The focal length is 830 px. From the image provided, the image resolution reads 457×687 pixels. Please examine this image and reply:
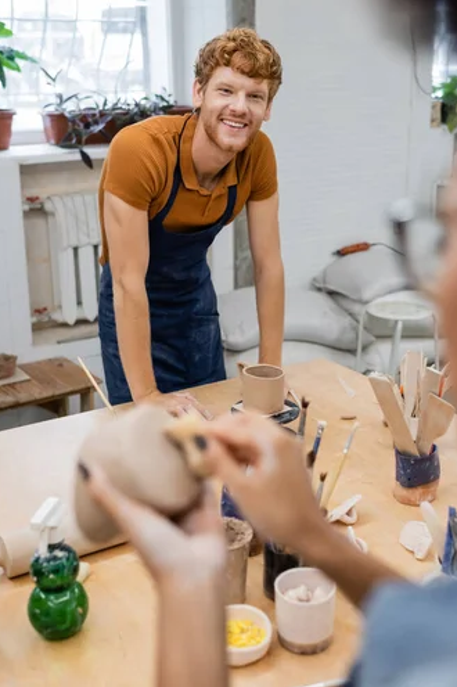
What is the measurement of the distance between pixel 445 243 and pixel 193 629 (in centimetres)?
39

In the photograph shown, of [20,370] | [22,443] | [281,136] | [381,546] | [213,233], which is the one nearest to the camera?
[381,546]

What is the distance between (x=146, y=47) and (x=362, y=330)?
1736mm

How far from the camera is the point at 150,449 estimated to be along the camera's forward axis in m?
0.95

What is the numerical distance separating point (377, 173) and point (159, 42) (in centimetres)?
135

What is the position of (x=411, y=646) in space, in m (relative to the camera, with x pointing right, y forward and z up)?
(0.12, 0.55, -0.20)

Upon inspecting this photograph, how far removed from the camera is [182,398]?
2.04m

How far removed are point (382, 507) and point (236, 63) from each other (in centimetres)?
116

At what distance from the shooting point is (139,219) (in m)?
2.08

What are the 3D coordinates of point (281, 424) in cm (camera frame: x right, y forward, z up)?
(12, 190, -18)

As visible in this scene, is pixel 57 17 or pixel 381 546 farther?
pixel 57 17

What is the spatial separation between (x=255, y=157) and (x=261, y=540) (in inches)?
48.2

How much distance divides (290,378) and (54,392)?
4.10ft

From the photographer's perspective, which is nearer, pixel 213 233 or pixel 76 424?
pixel 76 424

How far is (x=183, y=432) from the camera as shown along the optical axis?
96 centimetres

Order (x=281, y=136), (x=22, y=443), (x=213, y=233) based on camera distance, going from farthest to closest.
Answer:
(x=281, y=136) > (x=213, y=233) > (x=22, y=443)

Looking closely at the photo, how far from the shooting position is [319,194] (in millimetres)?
4301

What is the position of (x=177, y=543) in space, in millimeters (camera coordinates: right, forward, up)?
(-48, 788, -189)

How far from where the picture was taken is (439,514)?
5.26 ft

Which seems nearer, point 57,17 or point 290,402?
point 290,402

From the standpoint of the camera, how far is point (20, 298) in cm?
355

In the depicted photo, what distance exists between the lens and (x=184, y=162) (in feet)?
7.20

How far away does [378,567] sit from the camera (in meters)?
0.97
